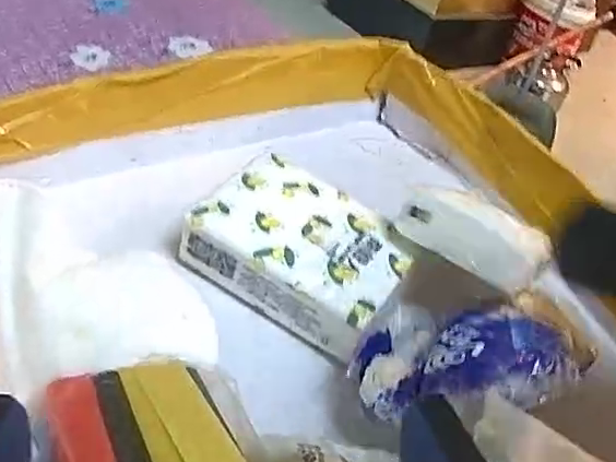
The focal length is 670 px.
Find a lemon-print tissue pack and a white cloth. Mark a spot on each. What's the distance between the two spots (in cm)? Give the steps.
Lemon-print tissue pack: at (288, 261), depth ≈ 21.7 cm
White cloth: at (1, 280), depth ≈ 18.3 cm
Gap across the image ≈ 8.4 cm
Depth gap = 21.7 - 18.3 = 3.4 cm
Total distance = √(gap across the image² + depth gap²) = √(8.4² + 3.4²) = 9.1 cm
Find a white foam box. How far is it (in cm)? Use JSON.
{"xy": [175, 86], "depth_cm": 27.1}
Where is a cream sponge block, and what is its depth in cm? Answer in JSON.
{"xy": [475, 236], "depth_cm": 22.7}
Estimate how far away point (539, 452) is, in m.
0.163
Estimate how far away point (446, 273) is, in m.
0.226
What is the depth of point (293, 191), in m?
0.241
